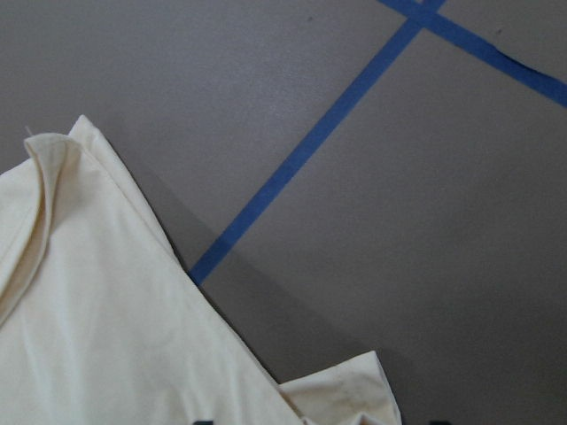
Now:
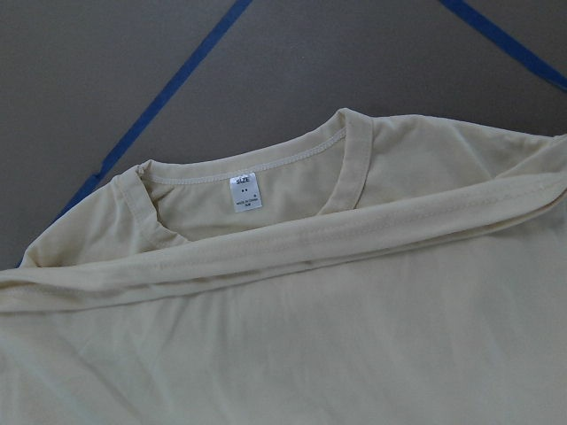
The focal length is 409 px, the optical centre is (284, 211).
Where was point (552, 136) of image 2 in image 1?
out of view
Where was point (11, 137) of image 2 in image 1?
out of view
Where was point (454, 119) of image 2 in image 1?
out of view
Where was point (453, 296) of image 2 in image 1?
out of view
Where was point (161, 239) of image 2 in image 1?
out of view
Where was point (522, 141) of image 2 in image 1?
out of view
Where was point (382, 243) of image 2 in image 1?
out of view
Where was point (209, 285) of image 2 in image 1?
out of view
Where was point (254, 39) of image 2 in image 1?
[328, 193]
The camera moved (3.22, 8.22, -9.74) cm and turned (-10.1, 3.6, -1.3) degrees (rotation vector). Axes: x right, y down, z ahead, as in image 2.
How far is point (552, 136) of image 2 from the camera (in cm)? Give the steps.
Match in image 1: out of view, so can't triangulate
Depth by eye ≈ 25.6 cm
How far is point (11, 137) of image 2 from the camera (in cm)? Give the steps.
Match in image 1: out of view, so can't triangulate
Depth by eye ≈ 34.6 cm
